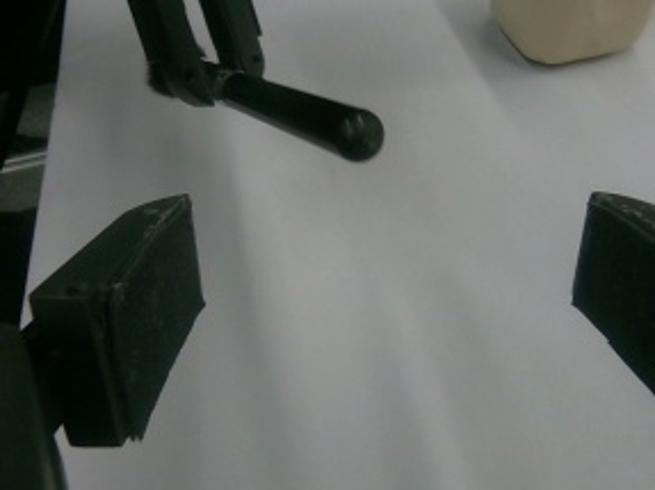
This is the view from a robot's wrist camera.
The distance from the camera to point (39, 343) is 7.0 cm.
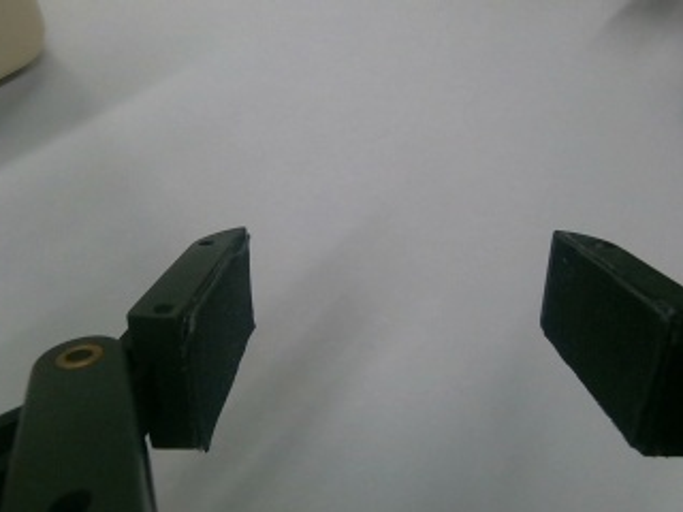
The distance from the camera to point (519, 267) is 18.8 cm.
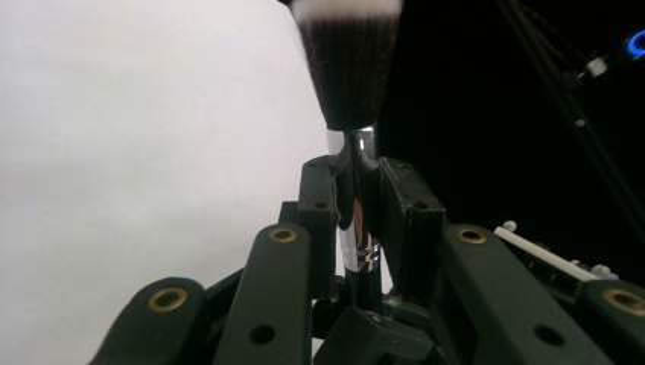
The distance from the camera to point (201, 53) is 29.0 cm.
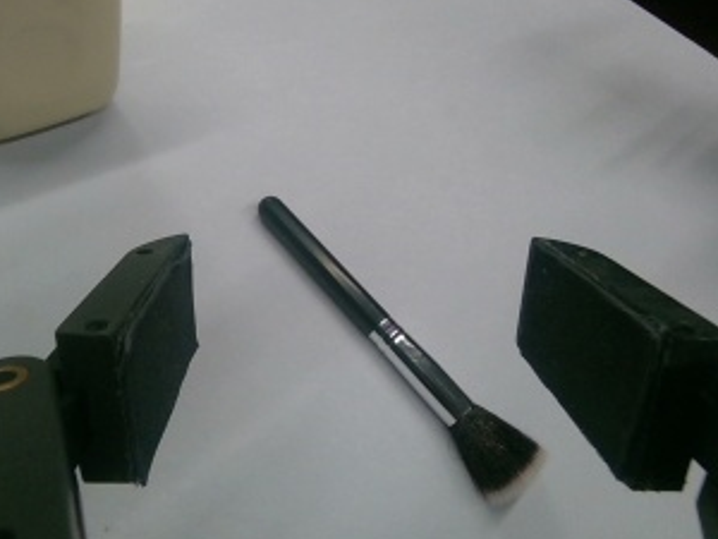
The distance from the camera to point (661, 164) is 38.2 cm.
